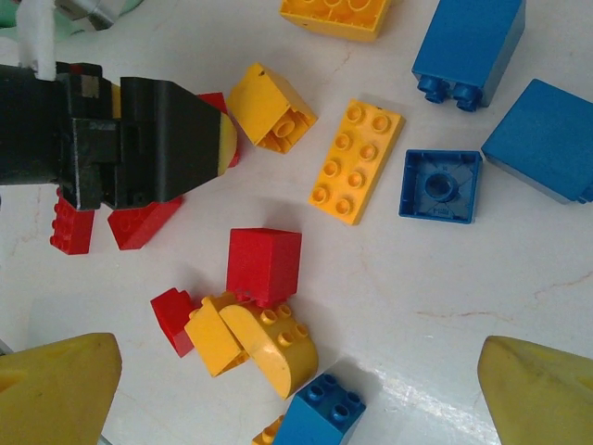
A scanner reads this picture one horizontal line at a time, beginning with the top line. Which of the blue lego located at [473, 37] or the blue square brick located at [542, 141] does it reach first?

The blue lego.

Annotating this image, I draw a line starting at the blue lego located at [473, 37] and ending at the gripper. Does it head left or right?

Left.

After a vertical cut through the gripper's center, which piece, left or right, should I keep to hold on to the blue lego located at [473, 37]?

Right.

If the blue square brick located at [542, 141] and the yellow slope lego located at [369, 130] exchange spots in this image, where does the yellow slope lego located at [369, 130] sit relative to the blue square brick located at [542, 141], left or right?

Right.

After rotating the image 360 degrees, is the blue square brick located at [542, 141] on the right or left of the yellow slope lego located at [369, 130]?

Right.

